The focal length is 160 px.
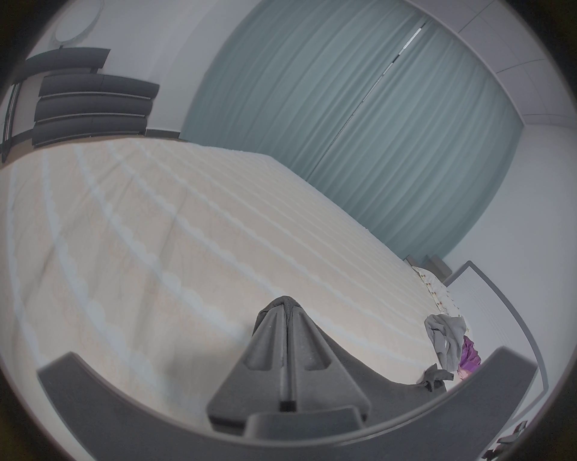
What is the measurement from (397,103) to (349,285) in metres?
1.53

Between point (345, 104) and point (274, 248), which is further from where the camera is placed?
point (345, 104)

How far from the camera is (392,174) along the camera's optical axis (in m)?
1.14

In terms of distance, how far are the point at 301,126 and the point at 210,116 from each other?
103.0 cm

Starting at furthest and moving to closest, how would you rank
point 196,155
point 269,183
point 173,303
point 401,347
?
point 269,183, point 196,155, point 401,347, point 173,303

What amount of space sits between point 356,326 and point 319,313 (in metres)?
0.09

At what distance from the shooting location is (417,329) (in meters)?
0.34

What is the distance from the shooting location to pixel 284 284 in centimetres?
21.9

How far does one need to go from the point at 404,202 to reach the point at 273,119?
1400 mm

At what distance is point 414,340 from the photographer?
286 millimetres

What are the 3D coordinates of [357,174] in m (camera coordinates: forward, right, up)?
(1.225, 0.595, 0.483)

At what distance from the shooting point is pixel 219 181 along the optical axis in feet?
1.14

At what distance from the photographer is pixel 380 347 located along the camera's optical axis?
0.21 metres

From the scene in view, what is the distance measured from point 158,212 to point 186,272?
102 mm

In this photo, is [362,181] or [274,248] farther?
[362,181]

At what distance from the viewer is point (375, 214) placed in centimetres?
131.0

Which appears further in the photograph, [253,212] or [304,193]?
[304,193]

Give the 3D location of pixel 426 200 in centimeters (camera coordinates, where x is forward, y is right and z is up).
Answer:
(112.1, 127.6, 28.0)

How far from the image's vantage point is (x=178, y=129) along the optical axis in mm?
1471

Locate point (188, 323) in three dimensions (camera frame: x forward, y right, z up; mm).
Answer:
(112, -89, -84)

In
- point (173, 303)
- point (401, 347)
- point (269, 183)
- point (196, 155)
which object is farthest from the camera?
point (269, 183)

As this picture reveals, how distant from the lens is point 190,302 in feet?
0.41

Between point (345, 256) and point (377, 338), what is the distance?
233mm
